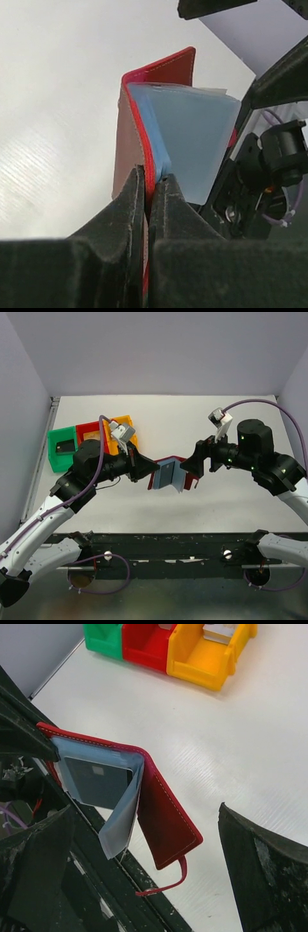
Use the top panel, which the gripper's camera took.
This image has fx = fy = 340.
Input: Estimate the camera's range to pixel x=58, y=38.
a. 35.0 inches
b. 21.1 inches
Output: b. 21.1 inches
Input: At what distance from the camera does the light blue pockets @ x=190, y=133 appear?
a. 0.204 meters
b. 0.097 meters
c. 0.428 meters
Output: a. 0.204 meters
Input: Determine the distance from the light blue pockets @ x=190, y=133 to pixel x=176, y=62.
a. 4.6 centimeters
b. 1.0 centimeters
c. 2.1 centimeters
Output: a. 4.6 centimeters
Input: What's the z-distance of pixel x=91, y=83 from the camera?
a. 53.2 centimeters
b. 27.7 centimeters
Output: a. 53.2 centimeters
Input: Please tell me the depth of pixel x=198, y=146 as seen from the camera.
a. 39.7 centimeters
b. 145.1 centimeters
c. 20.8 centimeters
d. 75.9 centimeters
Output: c. 20.8 centimeters
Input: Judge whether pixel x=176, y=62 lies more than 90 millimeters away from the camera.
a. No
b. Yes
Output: b. Yes
